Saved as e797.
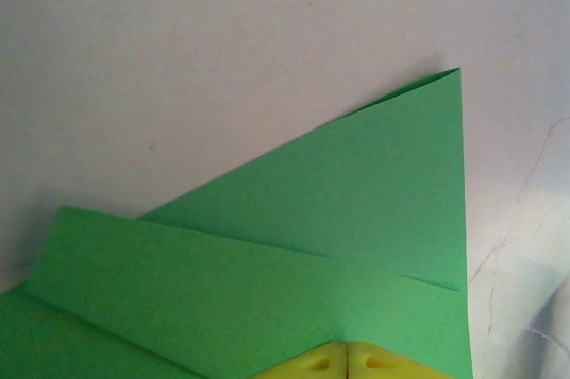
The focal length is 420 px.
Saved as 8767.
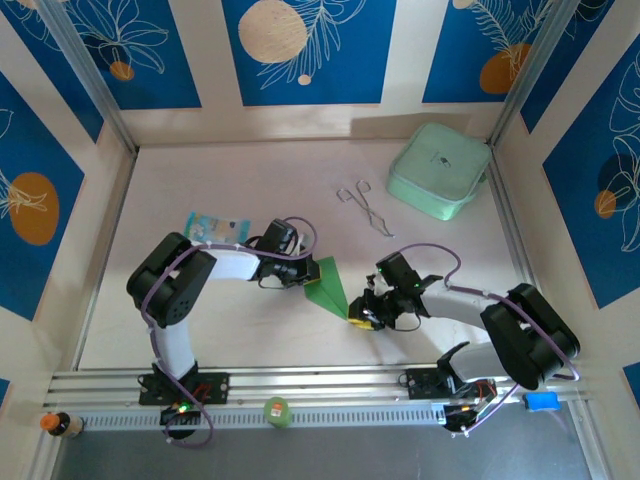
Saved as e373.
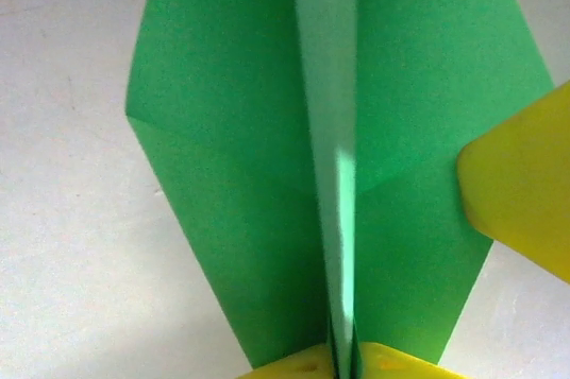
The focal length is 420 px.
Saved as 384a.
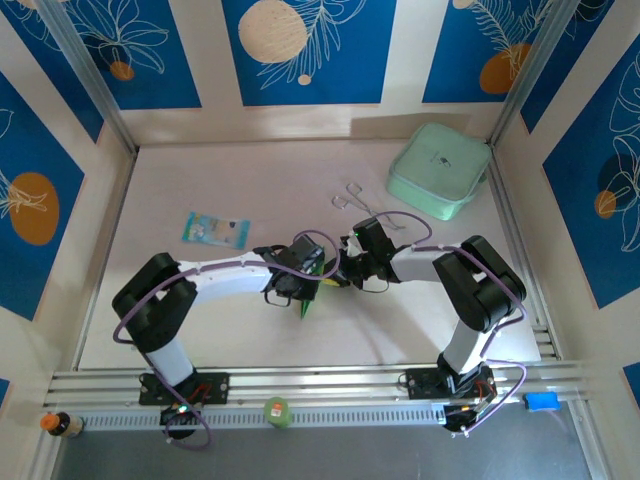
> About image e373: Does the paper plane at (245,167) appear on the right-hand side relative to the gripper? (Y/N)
N
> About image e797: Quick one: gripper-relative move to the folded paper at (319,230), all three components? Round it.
Left 1 centimetre, then up 3 centimetres, then forward 0 centimetres
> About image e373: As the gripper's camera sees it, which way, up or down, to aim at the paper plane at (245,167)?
Up
